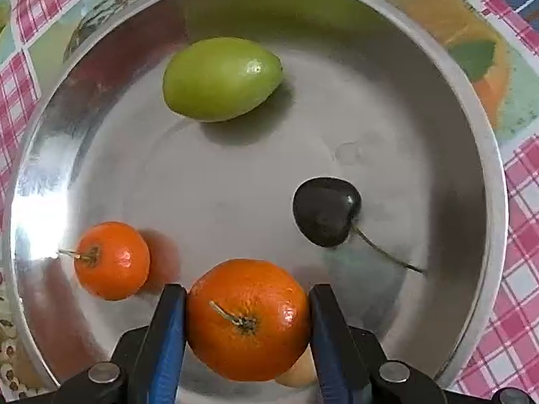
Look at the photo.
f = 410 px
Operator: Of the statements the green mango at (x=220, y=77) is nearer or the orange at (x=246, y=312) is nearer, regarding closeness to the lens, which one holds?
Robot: the orange is nearer
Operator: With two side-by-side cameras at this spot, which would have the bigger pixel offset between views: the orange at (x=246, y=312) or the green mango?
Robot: the orange
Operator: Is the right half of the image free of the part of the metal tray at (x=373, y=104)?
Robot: no
